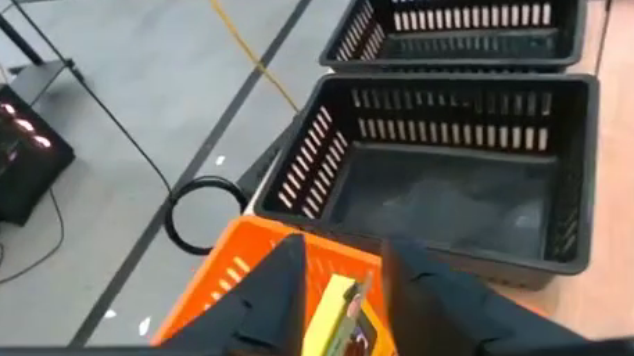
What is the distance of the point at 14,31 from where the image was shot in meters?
2.621

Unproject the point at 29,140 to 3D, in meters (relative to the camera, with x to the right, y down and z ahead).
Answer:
(-1.352, -0.176, 2.038)

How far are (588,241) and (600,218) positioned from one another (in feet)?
0.809

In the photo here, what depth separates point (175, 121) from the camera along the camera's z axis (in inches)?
84.72

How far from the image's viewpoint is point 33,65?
2676 millimetres

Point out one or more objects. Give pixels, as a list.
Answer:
- box (339, 331)

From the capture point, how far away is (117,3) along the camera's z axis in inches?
132.64

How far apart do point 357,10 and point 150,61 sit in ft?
8.396

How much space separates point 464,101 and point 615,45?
0.355m

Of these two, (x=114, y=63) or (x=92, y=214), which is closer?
(x=92, y=214)

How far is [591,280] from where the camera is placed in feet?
1.182

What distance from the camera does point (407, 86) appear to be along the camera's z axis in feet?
0.892

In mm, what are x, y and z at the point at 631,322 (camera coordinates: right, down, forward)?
(229, 105, 335)

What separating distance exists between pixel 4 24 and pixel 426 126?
312.7 cm

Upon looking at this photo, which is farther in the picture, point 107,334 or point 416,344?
point 107,334

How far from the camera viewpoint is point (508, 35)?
1.105ft

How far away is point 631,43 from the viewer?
49.6cm

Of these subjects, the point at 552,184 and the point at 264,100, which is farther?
the point at 264,100
